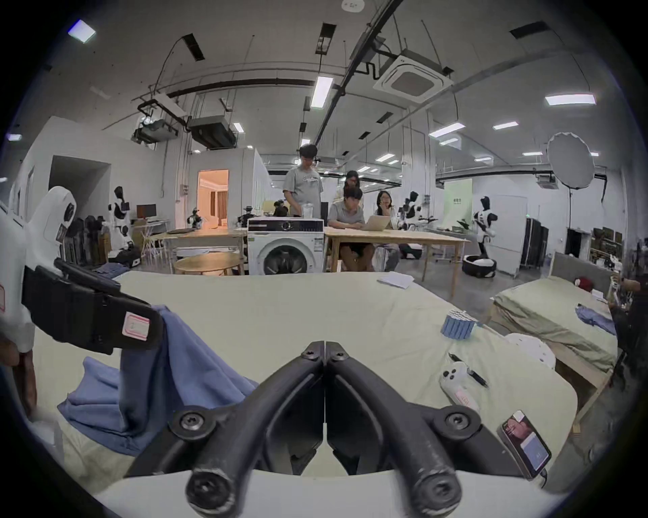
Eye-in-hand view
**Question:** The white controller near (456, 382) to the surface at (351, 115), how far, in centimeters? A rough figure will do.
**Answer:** 868 centimeters

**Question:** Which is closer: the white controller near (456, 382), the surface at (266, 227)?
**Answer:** The white controller near (456, 382)

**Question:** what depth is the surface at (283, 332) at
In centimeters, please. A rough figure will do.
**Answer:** 49 centimeters

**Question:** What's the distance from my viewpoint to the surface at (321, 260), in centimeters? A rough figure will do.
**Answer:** 152 centimeters

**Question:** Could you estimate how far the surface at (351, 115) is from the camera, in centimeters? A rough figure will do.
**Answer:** 636 centimeters

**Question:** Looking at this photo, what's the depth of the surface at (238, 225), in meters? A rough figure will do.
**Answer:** 2.68 meters

